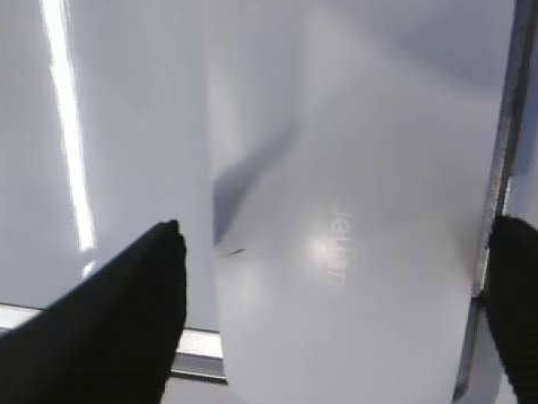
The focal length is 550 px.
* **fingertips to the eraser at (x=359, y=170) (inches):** 0.8
